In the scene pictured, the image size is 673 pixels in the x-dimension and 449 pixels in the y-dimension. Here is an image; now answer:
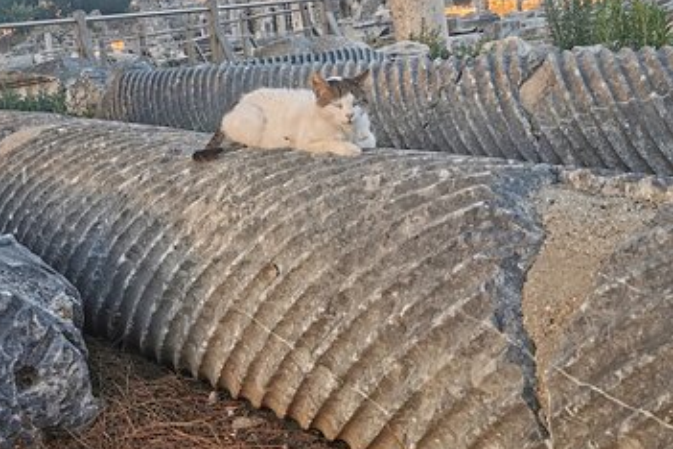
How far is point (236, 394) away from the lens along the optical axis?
2481 millimetres

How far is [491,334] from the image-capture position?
1870mm

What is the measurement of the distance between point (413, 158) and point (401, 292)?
24.4 inches

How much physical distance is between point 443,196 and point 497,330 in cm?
48

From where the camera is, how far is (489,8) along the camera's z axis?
2739cm

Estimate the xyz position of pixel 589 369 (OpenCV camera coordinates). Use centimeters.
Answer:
(52, 30, 171)

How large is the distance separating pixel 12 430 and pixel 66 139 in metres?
1.78

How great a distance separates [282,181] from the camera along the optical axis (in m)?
2.61

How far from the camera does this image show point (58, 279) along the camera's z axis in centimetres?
245

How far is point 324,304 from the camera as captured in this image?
2.20m

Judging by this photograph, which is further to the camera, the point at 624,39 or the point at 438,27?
the point at 438,27

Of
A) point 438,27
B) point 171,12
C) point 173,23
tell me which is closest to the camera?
point 171,12

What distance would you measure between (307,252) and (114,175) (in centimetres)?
117

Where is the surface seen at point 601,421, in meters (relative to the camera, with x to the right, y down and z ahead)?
(0.53, 0.39, 1.68)

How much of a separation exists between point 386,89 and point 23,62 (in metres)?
21.0

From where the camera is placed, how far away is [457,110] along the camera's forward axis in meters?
3.90

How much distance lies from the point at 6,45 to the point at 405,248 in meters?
35.6

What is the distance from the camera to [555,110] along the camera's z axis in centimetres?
346

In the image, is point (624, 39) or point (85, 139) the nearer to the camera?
point (85, 139)

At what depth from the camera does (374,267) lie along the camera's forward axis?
7.06 ft

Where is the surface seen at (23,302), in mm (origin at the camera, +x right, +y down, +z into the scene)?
(-917, 229, 2202)

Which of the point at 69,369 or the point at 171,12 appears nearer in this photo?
the point at 69,369

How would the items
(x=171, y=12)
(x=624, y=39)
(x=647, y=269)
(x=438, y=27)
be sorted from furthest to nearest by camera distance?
(x=438, y=27) > (x=171, y=12) > (x=624, y=39) > (x=647, y=269)
